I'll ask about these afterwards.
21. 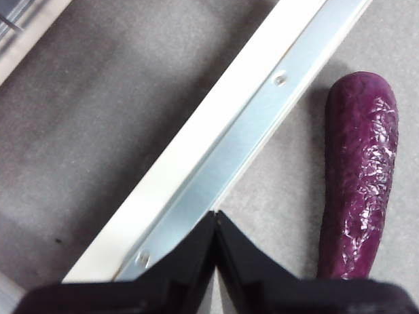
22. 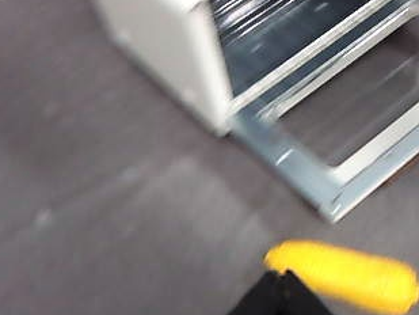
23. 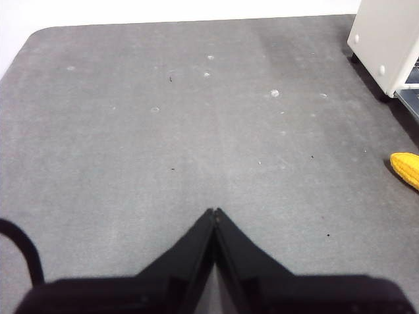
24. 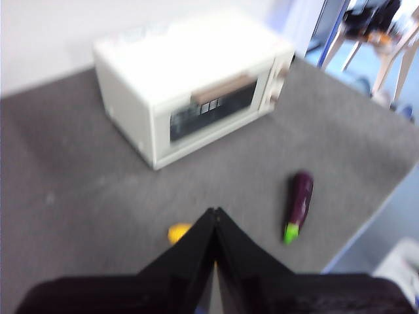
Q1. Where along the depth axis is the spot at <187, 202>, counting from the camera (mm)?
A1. About 586 millimetres

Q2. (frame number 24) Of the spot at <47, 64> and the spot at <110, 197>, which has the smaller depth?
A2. The spot at <110, 197>

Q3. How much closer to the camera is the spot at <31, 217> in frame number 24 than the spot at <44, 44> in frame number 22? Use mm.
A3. 258 millimetres

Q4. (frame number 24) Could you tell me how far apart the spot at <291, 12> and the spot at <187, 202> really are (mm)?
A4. About 1086 millimetres

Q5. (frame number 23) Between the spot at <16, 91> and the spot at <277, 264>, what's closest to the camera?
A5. The spot at <277, 264>

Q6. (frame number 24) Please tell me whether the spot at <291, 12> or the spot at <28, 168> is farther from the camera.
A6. The spot at <291, 12>

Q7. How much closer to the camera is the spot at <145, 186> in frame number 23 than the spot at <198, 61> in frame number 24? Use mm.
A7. 120 millimetres

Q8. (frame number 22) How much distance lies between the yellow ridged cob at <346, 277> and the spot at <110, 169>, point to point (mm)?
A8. About 283 millimetres

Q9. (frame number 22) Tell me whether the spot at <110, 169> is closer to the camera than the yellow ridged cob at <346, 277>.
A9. No

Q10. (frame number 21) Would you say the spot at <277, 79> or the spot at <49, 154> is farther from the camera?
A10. The spot at <49, 154>

